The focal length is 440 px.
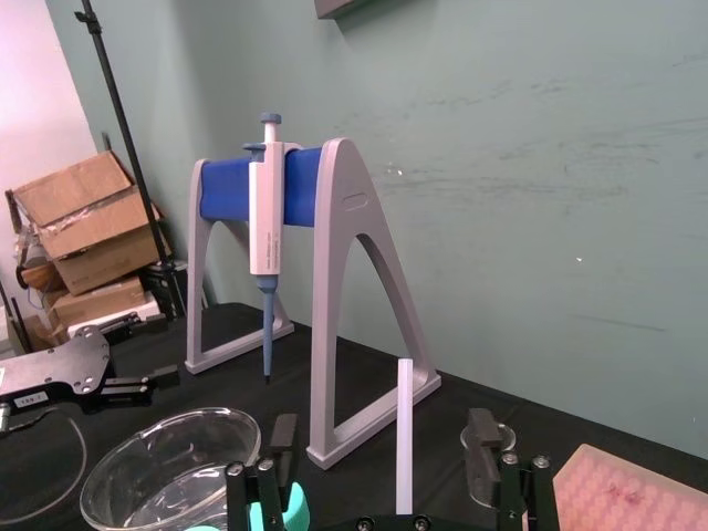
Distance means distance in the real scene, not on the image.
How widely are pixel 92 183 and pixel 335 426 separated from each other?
61.29 inches

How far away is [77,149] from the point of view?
2.169m

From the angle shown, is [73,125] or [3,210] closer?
[3,210]

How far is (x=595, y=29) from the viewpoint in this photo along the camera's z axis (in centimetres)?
50.9

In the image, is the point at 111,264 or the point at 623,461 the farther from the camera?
the point at 111,264

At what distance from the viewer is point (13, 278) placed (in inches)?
80.45

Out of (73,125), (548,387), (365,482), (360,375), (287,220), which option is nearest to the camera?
(365,482)

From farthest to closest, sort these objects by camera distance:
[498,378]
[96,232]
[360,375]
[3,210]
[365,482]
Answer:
1. [3,210]
2. [96,232]
3. [498,378]
4. [360,375]
5. [365,482]

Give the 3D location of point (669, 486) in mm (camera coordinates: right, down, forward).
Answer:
(183, 125, 253)

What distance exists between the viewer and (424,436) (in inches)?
15.89

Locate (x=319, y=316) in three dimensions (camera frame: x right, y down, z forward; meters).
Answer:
(-0.033, 0.037, 0.368)

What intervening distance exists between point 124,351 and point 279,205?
463 millimetres

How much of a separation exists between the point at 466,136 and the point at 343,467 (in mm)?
516

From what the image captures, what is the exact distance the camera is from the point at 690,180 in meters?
0.488

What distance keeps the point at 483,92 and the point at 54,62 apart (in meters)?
2.282

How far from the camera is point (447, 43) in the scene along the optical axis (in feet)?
2.130

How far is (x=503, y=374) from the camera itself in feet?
2.533

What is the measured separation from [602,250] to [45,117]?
8.052 ft

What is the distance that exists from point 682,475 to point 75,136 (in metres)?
2.601

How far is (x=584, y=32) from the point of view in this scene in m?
0.517

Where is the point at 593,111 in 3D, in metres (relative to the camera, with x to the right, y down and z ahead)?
(0.292, -0.201, 0.537)

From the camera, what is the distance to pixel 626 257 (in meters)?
0.563

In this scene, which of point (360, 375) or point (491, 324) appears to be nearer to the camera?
point (360, 375)
